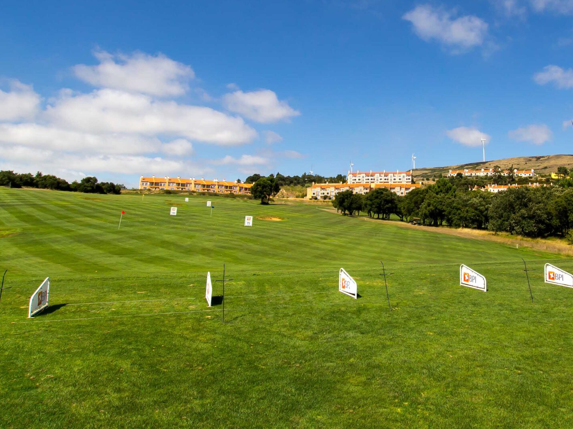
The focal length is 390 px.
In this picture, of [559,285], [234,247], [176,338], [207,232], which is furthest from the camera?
[207,232]

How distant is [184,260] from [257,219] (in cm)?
4058

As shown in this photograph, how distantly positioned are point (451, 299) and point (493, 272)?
21.9 ft

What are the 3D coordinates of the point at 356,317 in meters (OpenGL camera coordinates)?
(2.61, -3.70, -14.18)

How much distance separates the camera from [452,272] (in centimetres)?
2053

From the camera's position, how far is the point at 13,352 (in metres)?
11.7

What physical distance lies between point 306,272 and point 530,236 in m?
55.0

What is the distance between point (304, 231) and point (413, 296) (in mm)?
39483

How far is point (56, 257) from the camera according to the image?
30.7m

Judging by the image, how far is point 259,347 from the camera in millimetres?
11819

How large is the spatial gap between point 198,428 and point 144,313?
770 cm

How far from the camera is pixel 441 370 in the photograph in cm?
977

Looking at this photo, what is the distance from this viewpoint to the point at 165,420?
8.30 meters

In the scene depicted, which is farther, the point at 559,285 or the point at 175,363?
the point at 559,285

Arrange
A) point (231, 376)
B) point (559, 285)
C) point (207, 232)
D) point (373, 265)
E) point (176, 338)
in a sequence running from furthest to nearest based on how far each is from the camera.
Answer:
point (207, 232) → point (373, 265) → point (559, 285) → point (176, 338) → point (231, 376)

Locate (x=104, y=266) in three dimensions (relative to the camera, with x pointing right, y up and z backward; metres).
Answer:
(-10.89, -3.19, -27.20)

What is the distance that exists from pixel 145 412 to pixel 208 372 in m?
1.88

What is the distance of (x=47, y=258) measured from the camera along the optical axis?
3032 centimetres

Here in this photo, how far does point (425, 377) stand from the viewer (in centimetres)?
947

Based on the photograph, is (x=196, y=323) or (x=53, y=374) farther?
(x=196, y=323)

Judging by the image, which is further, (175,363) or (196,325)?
(196,325)

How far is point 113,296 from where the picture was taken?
1723cm

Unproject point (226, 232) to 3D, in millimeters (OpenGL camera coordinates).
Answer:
(-6645, -2140, -49357)
